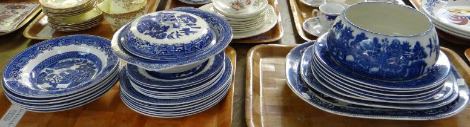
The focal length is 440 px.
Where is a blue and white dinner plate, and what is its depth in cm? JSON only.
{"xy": [363, 102], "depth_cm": 91.2}
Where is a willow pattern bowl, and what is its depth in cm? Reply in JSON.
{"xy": [60, 66], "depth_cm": 110.7}
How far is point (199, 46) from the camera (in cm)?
93.1
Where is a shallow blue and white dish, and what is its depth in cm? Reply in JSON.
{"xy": [361, 109], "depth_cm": 93.6}
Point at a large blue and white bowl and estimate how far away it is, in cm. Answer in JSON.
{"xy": [185, 61], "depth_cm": 88.6}
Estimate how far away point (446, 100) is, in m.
0.933
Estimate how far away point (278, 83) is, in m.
1.104
